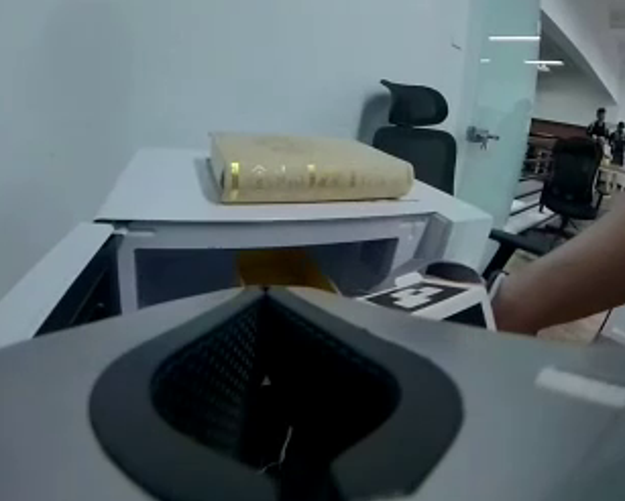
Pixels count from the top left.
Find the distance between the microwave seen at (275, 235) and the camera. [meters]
0.283 m
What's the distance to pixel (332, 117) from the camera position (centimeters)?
98.6 cm
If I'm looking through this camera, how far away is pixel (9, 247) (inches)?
25.1 in
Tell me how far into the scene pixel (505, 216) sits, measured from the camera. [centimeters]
201.7 cm
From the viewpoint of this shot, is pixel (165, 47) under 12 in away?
No
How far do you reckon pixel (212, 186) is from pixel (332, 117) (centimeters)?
79.9 cm
